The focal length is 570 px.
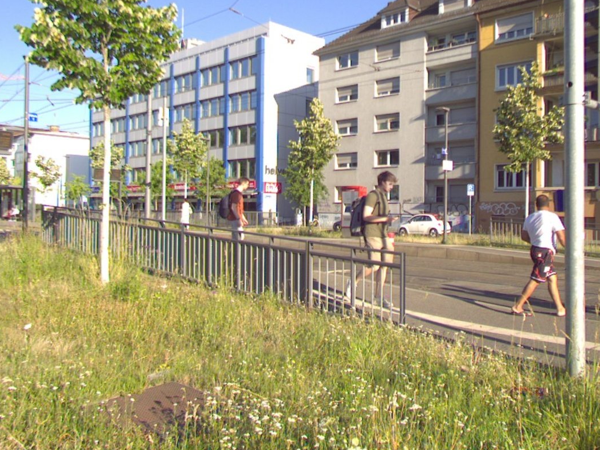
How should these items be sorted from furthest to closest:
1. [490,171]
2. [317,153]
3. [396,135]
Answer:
[396,135]
[490,171]
[317,153]

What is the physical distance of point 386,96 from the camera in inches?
1748

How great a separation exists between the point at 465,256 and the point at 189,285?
928 centimetres

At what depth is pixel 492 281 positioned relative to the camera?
447 inches

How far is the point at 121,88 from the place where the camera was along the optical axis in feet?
26.9

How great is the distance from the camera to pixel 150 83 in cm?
837

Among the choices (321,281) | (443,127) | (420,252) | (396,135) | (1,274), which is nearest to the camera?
(321,281)

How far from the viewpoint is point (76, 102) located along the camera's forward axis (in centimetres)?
787

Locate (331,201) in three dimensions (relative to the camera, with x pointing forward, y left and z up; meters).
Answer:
(48.43, -2.78, 1.93)

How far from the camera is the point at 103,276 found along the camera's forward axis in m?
8.19

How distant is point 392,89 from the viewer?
43.9 meters

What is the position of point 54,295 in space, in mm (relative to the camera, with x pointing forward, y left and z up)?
(8165, 3413, -949)

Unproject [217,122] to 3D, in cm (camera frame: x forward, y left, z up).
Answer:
(5950, 857, 1050)

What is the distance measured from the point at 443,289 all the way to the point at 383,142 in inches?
1390

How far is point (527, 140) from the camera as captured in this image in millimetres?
18544

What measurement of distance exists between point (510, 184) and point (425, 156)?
6688 millimetres

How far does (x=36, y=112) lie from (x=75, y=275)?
7.07 meters

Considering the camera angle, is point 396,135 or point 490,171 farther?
point 396,135

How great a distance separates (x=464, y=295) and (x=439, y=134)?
33.4 meters

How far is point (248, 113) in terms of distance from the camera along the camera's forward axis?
2199 inches

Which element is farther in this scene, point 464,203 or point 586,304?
point 464,203

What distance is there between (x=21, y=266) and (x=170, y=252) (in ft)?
10.7

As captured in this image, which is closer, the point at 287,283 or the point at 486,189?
the point at 287,283
